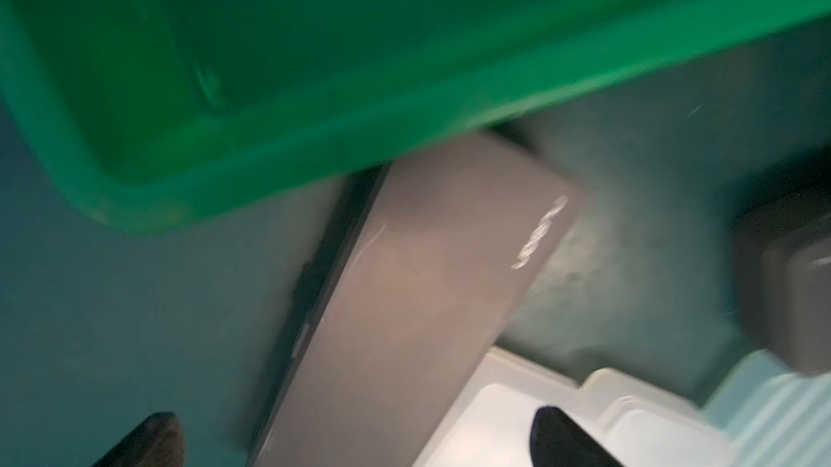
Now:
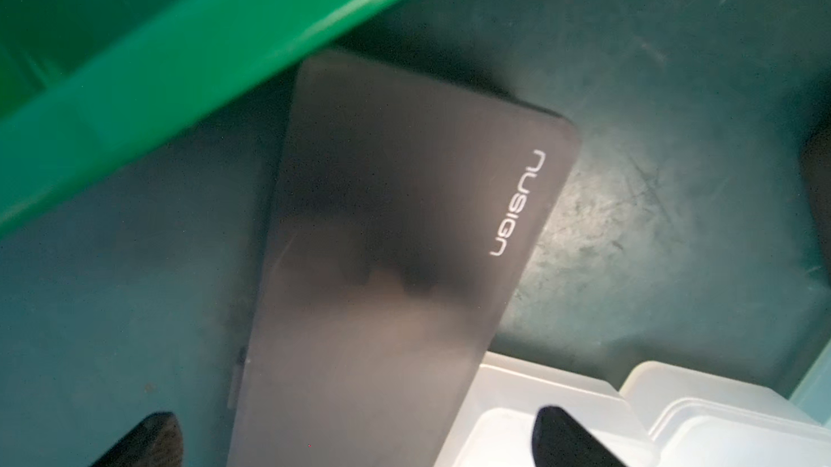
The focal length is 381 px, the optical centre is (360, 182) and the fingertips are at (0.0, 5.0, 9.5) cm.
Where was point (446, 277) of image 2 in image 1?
[477, 280]
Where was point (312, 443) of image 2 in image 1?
[352, 392]
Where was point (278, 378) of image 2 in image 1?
[341, 336]
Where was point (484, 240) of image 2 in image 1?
[509, 256]
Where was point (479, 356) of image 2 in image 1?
[488, 344]
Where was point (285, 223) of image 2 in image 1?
[378, 220]
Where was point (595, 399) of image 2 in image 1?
[564, 389]
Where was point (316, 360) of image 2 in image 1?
[371, 327]
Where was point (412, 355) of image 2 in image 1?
[441, 334]
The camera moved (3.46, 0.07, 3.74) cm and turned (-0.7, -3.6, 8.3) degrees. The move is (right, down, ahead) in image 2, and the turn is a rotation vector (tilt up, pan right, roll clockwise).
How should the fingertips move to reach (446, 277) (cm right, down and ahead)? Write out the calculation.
Match in image 1: (477, 280)
Lens distortion: small
Corrected for the turn = (477, 280) rotated by (0.7, 3.6, -8.3) degrees = (516, 257)
Disparity in x = 516 - 446 = 70 px
Pixels from centre = 516 - 360 = 156 px
Depth = (focal length * move right - pixels from centre * move ahead) / disparity = (381 * 3.46 - 156 * 3.74) / 70 = (1318.26 - 583.44) / 70 = 734.82 / 70 = 10.5 cm
Right of the camera = (x - centre x) * depth / focal length = (446 - 360) * 10.5 / 381 = 2.4 cm
Down from the camera = (y - centre y) * depth / focal length = (277 - 182) * 10.5 / 381 = 2.6 cm
Offset = (right, down, depth) - fingertips = (2.4, 2.6, 10.5) - (0.0, 5.0, 9.5) = (2.4, -2.4, 1.0) cm
Is that point where the fingertips would close? no
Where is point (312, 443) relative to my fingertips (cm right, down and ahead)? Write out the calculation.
Match in image 1: (352, 392)
Lens distortion: small
Corrected for the turn = (352, 392) rotated by (0.7, 3.6, -8.3) degrees = (406, 384)
Disparity in x = 406 - 312 = 94 px
Pixels from centre = 406 - 360 = 46 px
Depth = (focal length * move right - pixels from centre * move ahead) / disparity = (381 * 3.46 - 46 * 3.74) / 94 = (1318.26 - 172.04) / 94 = 1146.22 / 94 = 12.2 cm
Right of the camera: about -1.5 cm
Down from the camera: about 7.8 cm
Offset = (right, down, depth) - fingertips = (-1.5, 7.8, 12.2) - (0.0, 5.0, 9.5) = (-1.5, 2.8, 2.7) cm
Is that point where the fingertips would close? no
